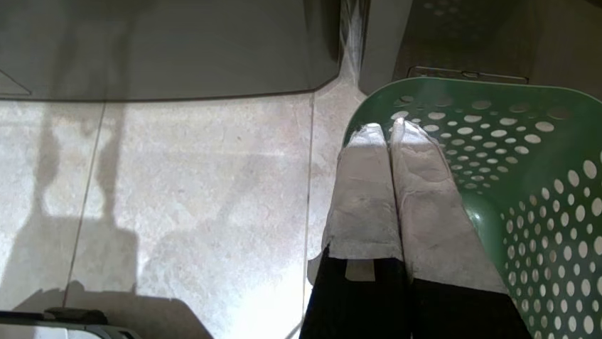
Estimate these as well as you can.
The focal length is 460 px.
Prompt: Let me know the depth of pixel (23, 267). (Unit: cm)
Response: 71.9 cm

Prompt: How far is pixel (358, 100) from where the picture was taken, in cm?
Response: 76.9 cm

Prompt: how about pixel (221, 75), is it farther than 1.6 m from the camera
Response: no

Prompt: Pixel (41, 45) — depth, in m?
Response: 0.614 m

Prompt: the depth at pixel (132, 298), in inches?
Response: 27.4 in

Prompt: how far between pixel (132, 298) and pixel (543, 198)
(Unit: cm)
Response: 58.3 cm

